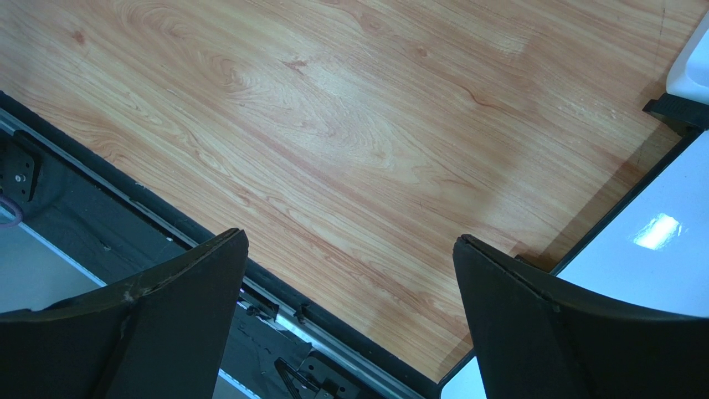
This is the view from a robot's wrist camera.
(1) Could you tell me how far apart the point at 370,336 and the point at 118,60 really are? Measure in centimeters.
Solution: 39.6
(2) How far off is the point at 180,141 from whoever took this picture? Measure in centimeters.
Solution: 37.9
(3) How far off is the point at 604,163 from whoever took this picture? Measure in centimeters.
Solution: 26.7
